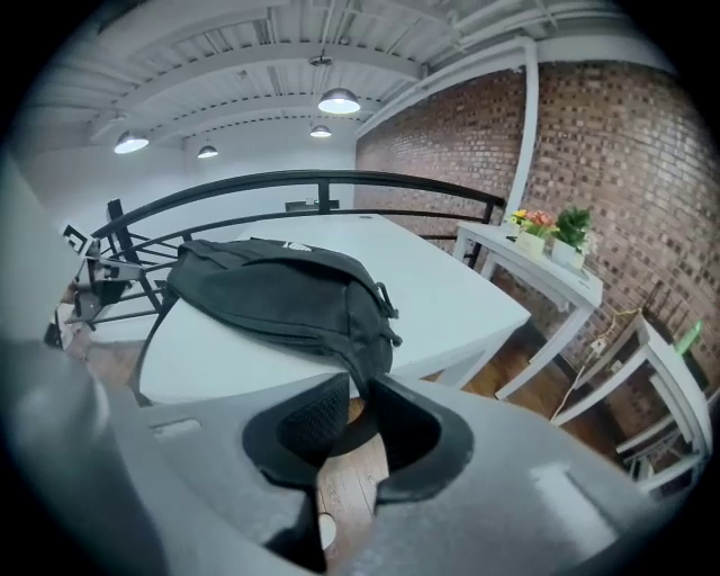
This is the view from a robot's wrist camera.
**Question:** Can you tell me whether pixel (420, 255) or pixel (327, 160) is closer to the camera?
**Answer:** pixel (420, 255)

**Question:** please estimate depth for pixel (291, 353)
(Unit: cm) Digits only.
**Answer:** 16

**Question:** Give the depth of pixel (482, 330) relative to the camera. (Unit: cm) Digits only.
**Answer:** 21

